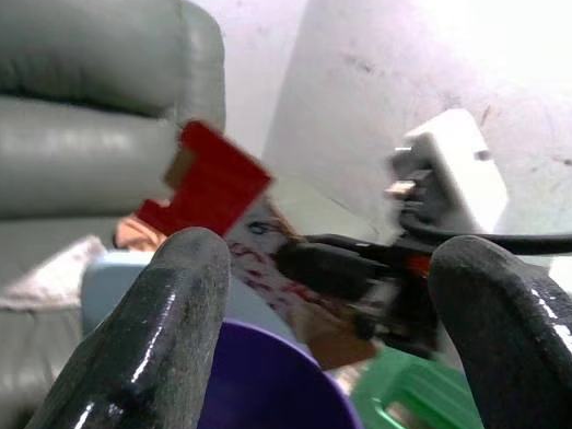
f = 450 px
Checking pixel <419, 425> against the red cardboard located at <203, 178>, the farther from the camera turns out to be pixel <419, 425>.
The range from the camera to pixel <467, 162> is 7.3 inches.
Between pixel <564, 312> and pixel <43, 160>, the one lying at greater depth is pixel <43, 160>.
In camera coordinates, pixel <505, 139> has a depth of 41.1 inches.
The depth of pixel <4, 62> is 34.8 inches.
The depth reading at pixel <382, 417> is 34.5 inches.
